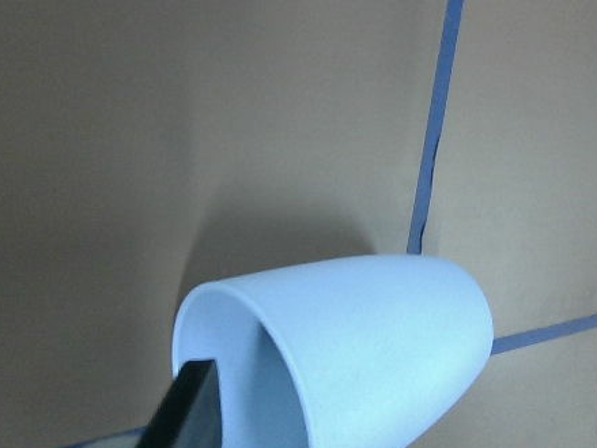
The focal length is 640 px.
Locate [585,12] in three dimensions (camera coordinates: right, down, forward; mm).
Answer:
(153, -113, 324)

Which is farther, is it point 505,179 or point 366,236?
point 505,179

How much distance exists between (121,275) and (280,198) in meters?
0.07

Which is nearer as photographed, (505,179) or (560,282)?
(505,179)

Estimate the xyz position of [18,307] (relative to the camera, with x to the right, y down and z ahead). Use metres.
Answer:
(-0.086, 0.025, 0.206)

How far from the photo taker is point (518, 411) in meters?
0.39

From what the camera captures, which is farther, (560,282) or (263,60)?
(560,282)

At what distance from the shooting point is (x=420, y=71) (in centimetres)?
27.1

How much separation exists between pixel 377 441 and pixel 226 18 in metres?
0.15

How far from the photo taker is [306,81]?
0.790 feet

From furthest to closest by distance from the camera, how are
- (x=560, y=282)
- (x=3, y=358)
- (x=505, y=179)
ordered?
(x=560, y=282), (x=505, y=179), (x=3, y=358)

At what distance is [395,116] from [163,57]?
0.339 ft

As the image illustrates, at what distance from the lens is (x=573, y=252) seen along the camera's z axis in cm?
37.7

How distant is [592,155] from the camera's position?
0.36 metres

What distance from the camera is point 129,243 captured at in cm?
22.0

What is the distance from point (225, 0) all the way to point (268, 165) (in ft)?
0.20

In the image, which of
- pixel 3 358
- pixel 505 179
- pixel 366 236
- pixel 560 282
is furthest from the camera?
pixel 560 282

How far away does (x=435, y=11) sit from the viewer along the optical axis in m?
0.27

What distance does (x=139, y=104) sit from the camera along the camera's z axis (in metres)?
0.21

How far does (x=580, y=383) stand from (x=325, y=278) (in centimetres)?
29.9

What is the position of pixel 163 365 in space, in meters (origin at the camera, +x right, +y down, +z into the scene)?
(-0.049, 0.052, 0.239)

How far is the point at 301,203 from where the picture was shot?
0.25m
